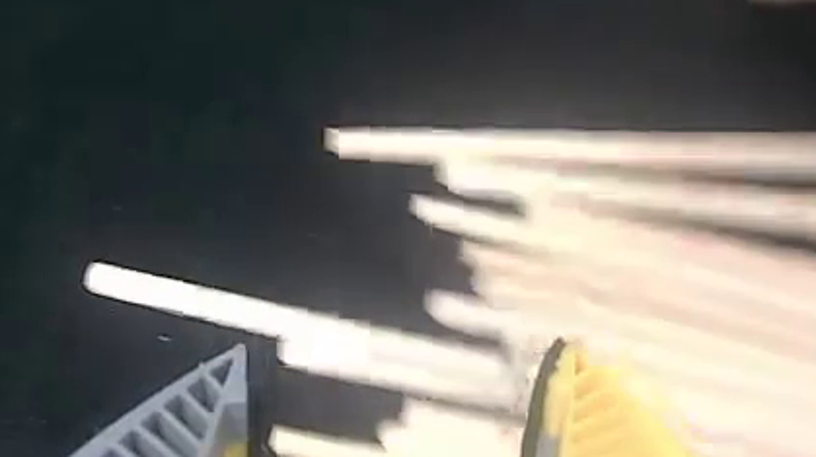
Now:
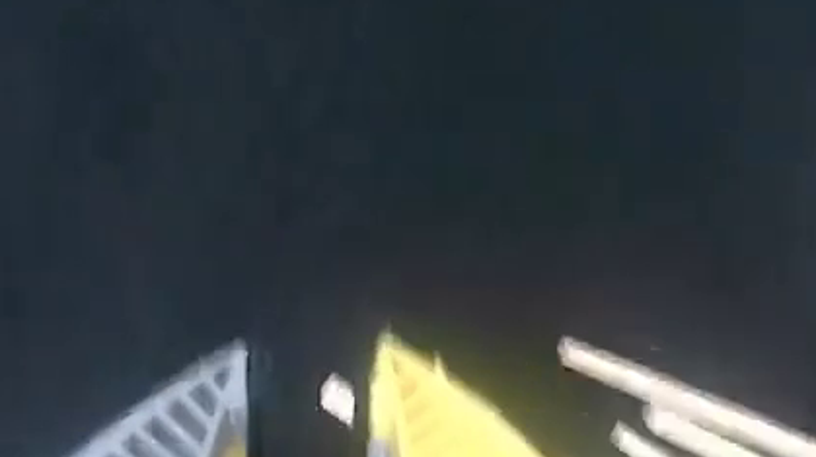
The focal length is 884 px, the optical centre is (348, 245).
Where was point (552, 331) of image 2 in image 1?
[318, 121]
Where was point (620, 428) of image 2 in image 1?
[418, 201]
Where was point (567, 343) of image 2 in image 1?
[338, 128]
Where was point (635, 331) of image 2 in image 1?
[409, 89]
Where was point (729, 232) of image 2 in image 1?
out of view
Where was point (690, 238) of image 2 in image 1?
out of view
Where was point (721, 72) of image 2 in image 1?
out of view
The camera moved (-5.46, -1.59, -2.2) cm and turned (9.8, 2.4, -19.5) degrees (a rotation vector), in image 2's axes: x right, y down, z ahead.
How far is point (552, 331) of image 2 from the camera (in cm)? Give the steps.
In image 1: (318, 121)
Lens distortion: small
Corrected for the turn = (318, 121) rotated by (-9.8, -2.4, 19.5) degrees = (299, 261)
Disparity in x = 299 - 552 = -253 px
Pixels from centre = 299 - 348 = -49 px
Depth = (focal length * move right - pixels from centre * move ahead) / disparity = (884 * (-5.46) - (-49) * (-2.2)) / (-253) = (-4826.64 - 107.8) / (-253) = -4934.44 / (-253) = 19.5 cm
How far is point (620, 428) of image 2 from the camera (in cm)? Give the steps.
In image 1: (418, 201)
Lens distortion: small
Corrected for the turn = (418, 201) rotated by (-9.8, -2.4, 19.5) degrees = (367, 370)
Disparity in x = 367 - 620 = -253 px
Pixels from centre = 367 - 348 = 19 px
Depth = (focal length * move right - pixels from centre * move ahead) / disparity = (884 * (-5.46) - 19 * (-2.2)) / (-253) = (-4826.64 - (-41.8)) / (-253) = -4784.84 / (-253) = 18.9 cm
